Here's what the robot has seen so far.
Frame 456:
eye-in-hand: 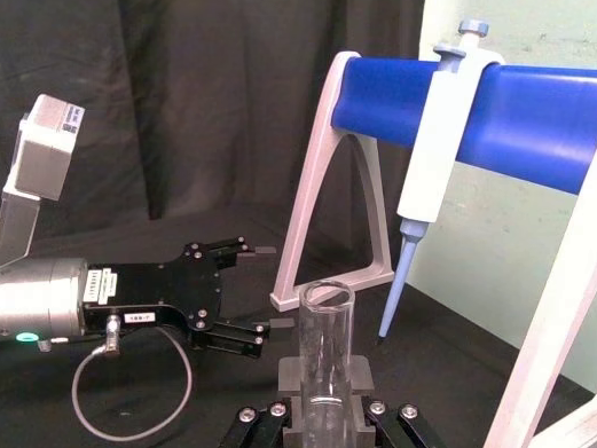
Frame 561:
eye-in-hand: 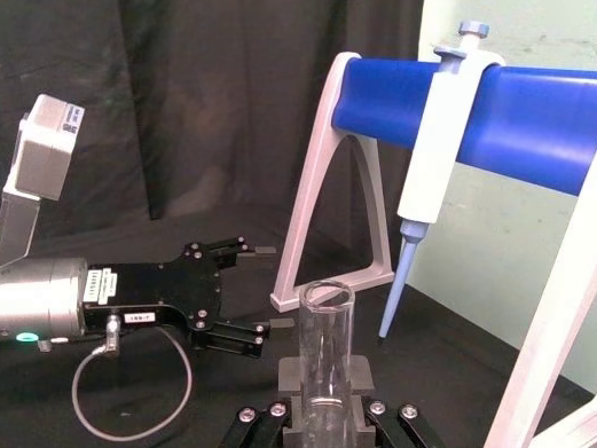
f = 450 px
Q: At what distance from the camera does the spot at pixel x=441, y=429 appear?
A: 36.1 cm
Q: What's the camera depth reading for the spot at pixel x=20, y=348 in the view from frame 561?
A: 43.6 cm
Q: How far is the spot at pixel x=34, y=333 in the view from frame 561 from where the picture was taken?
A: 30.0 cm
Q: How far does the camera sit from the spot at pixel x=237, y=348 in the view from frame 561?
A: 32.6 cm
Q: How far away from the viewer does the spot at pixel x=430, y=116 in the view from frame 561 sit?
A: 31.0 cm
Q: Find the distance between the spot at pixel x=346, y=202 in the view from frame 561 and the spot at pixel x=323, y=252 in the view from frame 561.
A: 27.8 cm
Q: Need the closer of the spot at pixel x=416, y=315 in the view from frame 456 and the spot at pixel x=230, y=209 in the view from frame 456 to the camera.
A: The spot at pixel x=416, y=315 in the view from frame 456
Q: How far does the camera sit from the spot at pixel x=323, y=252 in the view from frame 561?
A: 66.0 cm
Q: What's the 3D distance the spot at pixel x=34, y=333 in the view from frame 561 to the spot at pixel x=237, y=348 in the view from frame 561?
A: 13.8 cm
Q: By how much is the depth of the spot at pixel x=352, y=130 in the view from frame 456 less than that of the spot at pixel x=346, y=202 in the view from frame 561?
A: 48.6 cm
